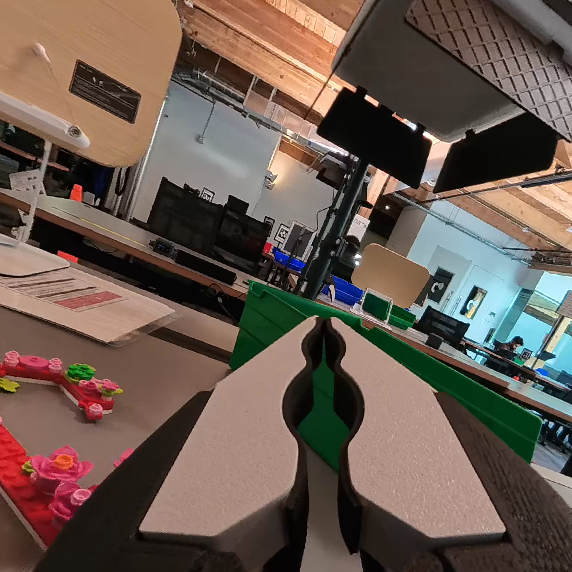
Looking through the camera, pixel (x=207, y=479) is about 7 cm away.
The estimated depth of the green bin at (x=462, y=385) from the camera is 42 cm.
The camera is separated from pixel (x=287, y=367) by 10 cm.
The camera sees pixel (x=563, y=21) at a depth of 35 cm.
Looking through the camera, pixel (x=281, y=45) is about 553 cm away.
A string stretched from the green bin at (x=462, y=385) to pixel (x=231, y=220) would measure 334 cm.
